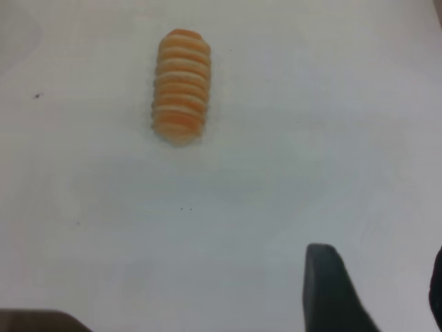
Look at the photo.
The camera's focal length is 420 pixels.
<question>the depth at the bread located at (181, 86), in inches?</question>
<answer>Roughly 18.3 inches.</answer>
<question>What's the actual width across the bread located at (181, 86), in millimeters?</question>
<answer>Roughly 63 millimeters.</answer>
